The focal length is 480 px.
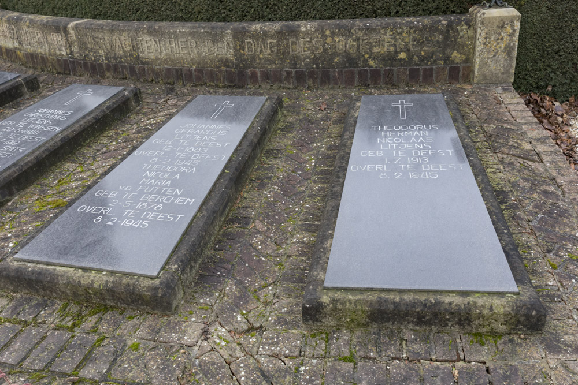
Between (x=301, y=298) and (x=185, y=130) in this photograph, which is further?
(x=185, y=130)

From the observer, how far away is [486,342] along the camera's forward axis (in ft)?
8.45

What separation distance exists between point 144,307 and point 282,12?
4.16 m

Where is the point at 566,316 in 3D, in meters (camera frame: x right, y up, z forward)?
(1.54, -0.69, 2.67)

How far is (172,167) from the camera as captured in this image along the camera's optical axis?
156 inches

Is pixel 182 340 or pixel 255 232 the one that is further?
pixel 255 232

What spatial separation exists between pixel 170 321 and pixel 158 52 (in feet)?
12.9

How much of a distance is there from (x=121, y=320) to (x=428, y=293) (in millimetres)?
1814

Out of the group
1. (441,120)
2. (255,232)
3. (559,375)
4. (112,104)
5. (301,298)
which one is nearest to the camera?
(559,375)

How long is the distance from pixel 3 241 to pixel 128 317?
1.39m

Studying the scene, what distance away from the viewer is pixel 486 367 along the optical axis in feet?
8.00

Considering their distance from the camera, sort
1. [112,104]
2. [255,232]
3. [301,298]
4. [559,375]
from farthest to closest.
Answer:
[112,104] > [255,232] > [301,298] > [559,375]

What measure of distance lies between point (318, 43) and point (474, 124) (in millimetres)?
1948

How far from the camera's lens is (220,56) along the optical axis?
5.68 meters

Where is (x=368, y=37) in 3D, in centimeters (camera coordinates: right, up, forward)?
(89, 173, 534)

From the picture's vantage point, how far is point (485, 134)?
4.50 metres

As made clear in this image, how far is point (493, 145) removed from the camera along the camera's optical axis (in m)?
4.30

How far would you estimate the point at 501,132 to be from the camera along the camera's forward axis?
449 centimetres

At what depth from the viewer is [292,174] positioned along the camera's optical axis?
14.0 ft

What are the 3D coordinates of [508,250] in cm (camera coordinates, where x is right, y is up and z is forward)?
(134, -36, 294)

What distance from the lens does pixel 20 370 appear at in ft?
8.50

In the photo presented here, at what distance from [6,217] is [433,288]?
3.35 m

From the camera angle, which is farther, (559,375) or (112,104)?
(112,104)
